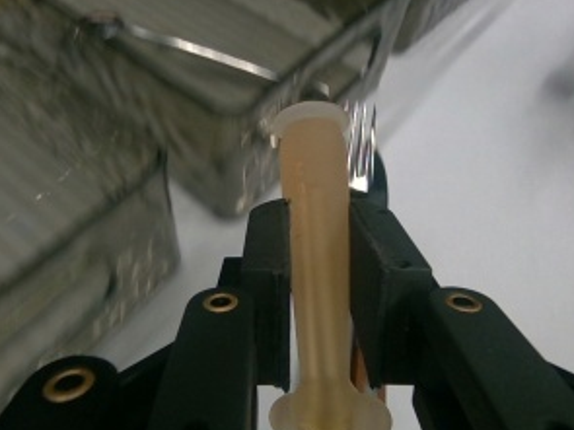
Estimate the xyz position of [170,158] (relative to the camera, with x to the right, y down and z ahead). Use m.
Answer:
(-0.057, -0.027, 0.204)

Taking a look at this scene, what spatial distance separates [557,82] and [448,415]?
1.066 feet

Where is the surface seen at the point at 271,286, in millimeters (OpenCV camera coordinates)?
(-3, 13, 78)

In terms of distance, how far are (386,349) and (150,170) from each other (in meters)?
0.09

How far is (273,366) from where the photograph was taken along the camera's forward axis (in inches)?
3.24

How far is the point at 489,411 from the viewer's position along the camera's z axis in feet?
0.17

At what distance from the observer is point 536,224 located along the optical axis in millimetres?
238

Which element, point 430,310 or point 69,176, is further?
point 69,176

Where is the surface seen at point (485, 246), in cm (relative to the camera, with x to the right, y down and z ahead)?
(10.6, 1.7, 22.6)

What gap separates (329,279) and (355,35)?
14.2cm

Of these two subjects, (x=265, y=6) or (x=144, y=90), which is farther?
(x=265, y=6)

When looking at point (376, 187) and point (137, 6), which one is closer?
point (376, 187)

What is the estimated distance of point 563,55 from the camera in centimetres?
32.7

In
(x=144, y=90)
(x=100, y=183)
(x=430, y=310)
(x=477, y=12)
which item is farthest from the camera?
(x=477, y=12)

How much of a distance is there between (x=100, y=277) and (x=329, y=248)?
88 mm

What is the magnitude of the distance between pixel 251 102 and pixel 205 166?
1.71 inches

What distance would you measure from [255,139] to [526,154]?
0.617ft

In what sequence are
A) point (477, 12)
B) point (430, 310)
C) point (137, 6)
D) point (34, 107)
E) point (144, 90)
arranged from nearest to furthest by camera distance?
point (430, 310) → point (144, 90) → point (34, 107) → point (137, 6) → point (477, 12)

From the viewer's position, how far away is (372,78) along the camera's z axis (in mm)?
257

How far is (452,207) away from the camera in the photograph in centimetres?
23.7

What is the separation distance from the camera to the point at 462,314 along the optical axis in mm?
68

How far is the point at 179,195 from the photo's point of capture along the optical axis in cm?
21.8

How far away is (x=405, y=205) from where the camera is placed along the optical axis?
0.768 ft
